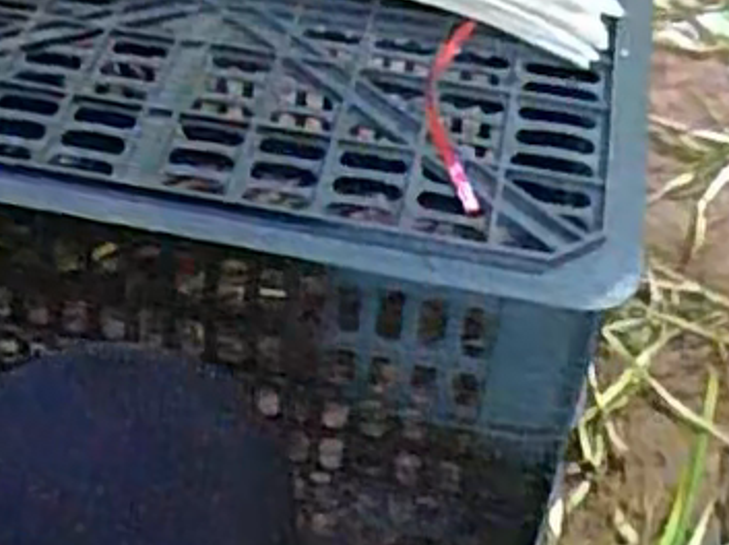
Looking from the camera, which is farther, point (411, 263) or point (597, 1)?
point (597, 1)

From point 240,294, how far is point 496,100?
175 mm

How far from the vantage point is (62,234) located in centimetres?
61.1

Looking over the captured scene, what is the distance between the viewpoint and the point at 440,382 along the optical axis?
65.4 centimetres

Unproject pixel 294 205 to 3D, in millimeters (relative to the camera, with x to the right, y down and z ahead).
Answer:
(-35, -33, 615)

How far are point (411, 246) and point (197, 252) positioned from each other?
0.339 ft

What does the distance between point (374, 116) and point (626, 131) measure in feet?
0.43

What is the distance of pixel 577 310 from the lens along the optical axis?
58.9 centimetres

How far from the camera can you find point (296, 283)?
0.61 m

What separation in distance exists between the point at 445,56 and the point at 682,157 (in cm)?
49.6

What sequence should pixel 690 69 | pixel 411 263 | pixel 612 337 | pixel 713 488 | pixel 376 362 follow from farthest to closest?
pixel 690 69 > pixel 612 337 > pixel 713 488 > pixel 376 362 > pixel 411 263

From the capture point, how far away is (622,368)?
94.7cm

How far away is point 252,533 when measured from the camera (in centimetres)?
78.6

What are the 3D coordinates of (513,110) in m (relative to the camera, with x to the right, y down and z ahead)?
(0.078, -0.086, 0.675)

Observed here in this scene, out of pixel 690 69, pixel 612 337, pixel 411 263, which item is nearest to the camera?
pixel 411 263

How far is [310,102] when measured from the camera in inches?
26.10

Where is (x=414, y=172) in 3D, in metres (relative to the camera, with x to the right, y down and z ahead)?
(0.024, -0.050, 0.628)

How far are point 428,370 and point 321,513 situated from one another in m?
0.16

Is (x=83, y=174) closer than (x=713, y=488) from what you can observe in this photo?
Yes

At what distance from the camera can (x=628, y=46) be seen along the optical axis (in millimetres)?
715

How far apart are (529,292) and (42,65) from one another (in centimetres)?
29.1

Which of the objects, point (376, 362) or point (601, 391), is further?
point (601, 391)

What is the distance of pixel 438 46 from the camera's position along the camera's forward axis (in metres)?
0.70
